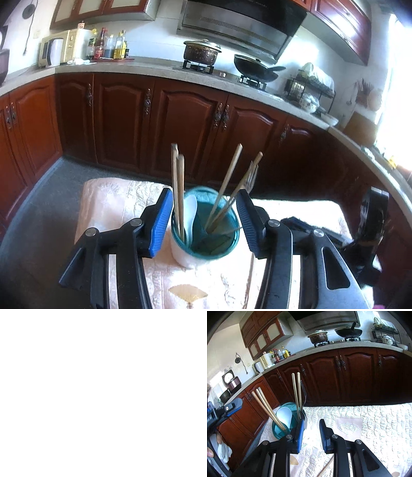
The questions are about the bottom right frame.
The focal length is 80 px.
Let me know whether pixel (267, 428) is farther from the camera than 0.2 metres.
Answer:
Yes
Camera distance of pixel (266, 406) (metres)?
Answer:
Its depth is about 0.225 metres.
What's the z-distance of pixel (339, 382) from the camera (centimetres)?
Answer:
Maybe 80.9 centimetres.
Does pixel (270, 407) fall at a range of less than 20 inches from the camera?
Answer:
Yes
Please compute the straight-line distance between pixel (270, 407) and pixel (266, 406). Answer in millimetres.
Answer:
It's about 15 millimetres.
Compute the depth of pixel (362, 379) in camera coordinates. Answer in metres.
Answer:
0.673 metres or so.
